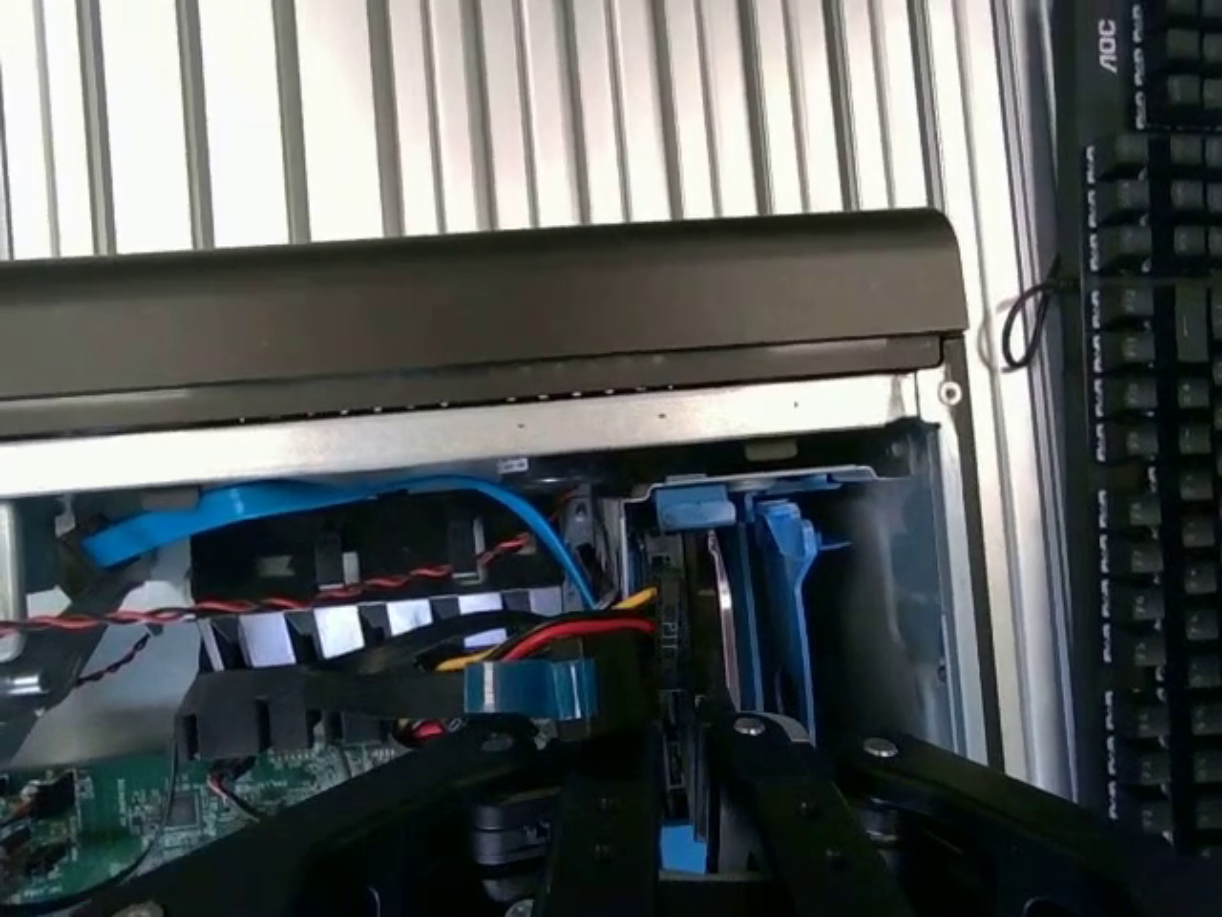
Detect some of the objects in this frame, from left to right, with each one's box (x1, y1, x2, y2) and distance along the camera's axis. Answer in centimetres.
green circuit board: [0, 745, 401, 911]; 28.7 cm
blue plastic drive bracket: [756, 501, 821, 737]; 18.6 cm
black keyboard: [1054, 0, 1222, 856]; 31.9 cm

